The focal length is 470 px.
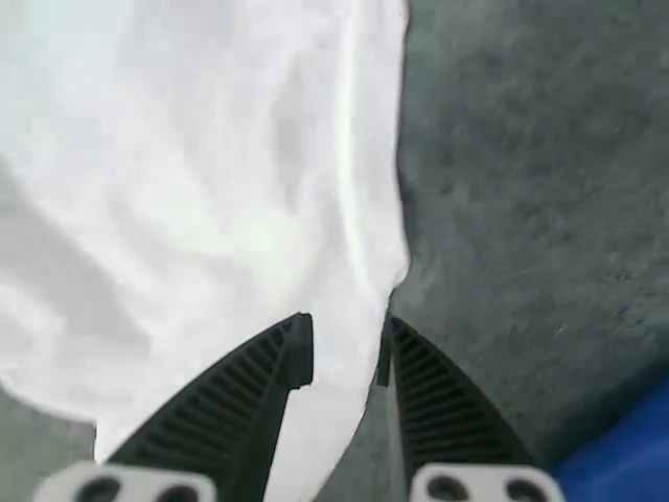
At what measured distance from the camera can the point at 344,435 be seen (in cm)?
24.7

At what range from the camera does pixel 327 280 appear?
0.22 m

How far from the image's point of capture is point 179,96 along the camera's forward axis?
0.20 meters

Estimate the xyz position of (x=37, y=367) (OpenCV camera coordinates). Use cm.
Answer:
(-14.4, 5.9, 23.5)

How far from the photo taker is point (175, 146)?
210 mm

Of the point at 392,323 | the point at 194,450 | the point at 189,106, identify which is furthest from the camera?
the point at 189,106

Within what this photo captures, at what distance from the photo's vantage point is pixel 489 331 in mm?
235

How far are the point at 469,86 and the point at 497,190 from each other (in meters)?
0.05

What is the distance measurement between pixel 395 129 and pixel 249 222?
0.255 feet

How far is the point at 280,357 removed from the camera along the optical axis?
0.373 ft

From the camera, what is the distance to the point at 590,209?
0.725ft

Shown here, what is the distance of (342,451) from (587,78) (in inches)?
8.38

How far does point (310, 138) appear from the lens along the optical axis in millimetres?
209

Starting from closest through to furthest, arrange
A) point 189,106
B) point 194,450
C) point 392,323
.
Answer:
point 194,450 → point 392,323 → point 189,106

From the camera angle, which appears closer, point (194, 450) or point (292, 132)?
point (194, 450)

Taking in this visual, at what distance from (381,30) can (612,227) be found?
13.9 cm

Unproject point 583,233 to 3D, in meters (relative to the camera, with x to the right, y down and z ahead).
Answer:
(0.119, -0.006, 0.224)

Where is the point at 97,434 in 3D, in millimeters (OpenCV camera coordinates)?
(-120, 97, 246)

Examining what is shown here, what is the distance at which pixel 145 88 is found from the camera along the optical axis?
20.4 cm

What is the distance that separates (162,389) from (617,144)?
0.24m

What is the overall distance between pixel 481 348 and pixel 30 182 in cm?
22.5

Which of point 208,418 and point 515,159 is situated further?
point 515,159

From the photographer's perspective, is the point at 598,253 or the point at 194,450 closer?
the point at 194,450
